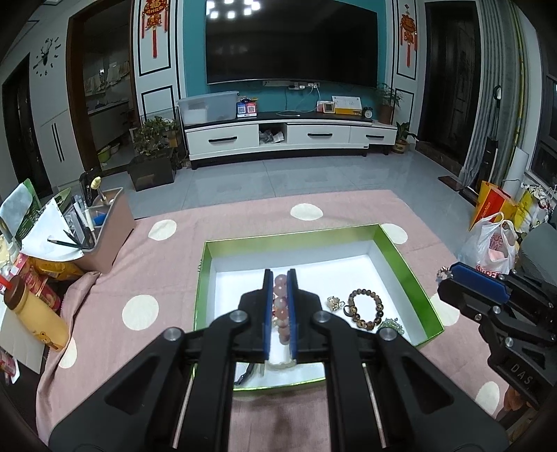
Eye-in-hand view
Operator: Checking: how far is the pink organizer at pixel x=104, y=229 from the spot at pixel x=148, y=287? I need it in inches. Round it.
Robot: 6 inches
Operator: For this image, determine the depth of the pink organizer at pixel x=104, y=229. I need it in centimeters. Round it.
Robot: 32 centimeters
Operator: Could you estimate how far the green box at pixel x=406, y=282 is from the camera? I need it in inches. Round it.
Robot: 10 inches
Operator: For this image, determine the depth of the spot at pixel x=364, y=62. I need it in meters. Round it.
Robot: 1.59 meters
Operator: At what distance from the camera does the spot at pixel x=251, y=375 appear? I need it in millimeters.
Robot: 209 millimeters
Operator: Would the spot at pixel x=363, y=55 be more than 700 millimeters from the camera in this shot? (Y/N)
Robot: Y
